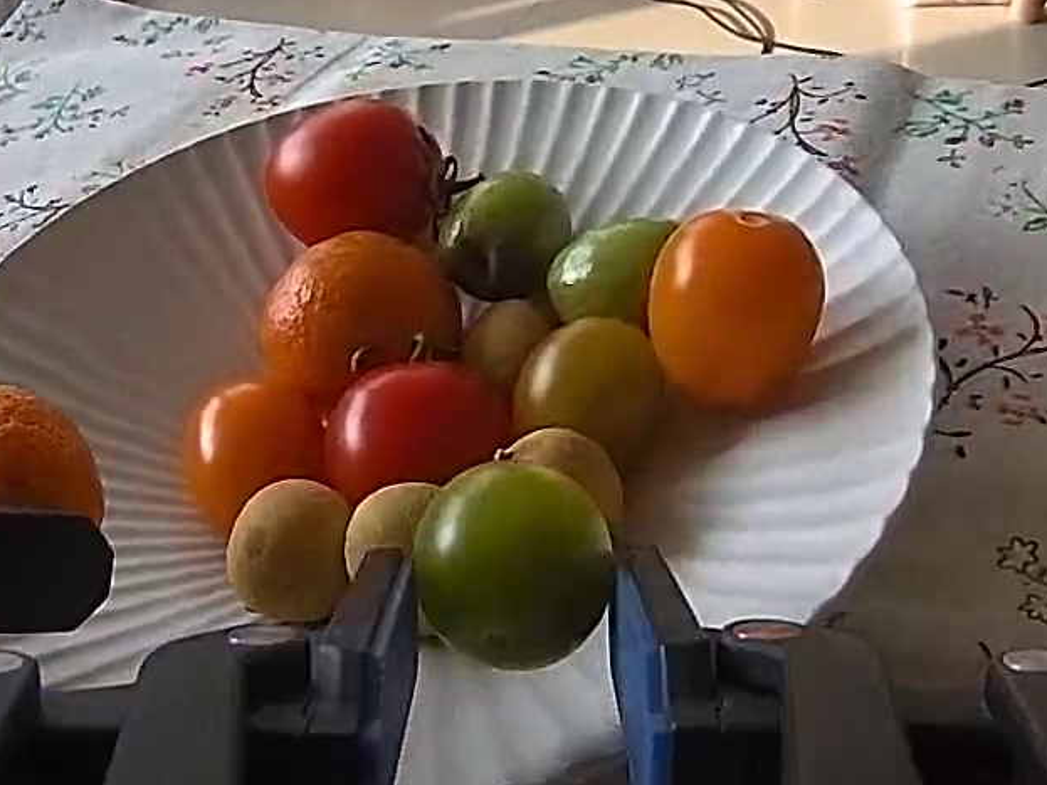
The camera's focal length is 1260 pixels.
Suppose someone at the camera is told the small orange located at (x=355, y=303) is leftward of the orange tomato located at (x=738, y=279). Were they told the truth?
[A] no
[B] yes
B
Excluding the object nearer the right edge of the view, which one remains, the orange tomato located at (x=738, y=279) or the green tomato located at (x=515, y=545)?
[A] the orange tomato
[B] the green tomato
B
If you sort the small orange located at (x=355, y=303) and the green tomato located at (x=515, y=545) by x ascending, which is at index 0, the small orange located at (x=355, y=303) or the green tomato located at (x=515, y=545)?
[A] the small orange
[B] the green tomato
A
